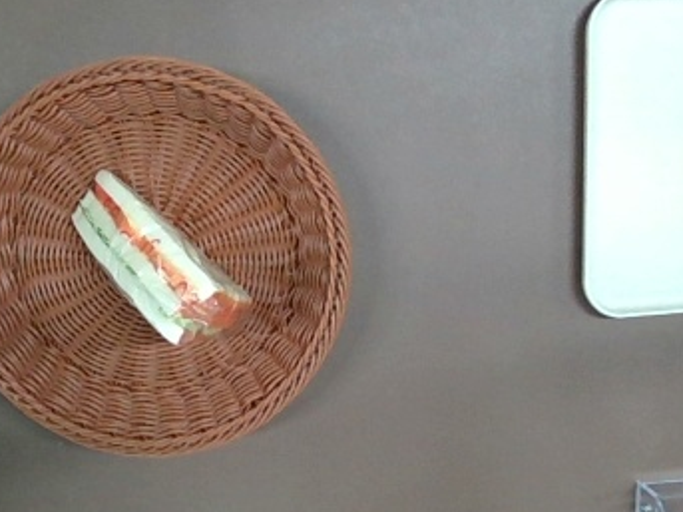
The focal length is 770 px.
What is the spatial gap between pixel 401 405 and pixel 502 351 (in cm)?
9.8

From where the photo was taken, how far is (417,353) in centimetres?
65.2

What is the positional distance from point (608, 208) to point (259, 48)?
1.025ft

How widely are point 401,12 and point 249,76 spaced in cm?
12.7

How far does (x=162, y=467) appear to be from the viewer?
2.083 ft

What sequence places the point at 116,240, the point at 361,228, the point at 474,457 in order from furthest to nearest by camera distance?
the point at 474,457 → the point at 361,228 → the point at 116,240

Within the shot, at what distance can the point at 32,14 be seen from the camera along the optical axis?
0.569 metres

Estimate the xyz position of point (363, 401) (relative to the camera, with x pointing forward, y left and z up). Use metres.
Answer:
(0.652, -0.018, -0.123)

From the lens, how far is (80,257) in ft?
1.928

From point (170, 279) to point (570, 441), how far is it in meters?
0.391

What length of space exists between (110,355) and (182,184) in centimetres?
14.8

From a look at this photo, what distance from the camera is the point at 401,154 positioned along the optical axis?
625 millimetres

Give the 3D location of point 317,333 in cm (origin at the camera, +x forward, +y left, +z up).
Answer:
(58.2, 1.9, -5.9)

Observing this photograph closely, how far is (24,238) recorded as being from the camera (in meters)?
0.579

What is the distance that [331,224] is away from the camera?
22.41 inches

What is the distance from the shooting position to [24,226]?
576mm

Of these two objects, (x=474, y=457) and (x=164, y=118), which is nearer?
(x=164, y=118)

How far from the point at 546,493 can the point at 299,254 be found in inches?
12.31

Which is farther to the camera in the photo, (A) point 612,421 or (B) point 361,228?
(A) point 612,421

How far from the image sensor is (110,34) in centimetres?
58.0

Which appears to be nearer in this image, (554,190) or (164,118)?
(164,118)

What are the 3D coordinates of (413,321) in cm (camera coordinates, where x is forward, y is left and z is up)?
(64.7, -5.9, -5.5)

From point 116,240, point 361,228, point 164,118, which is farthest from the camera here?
point 361,228
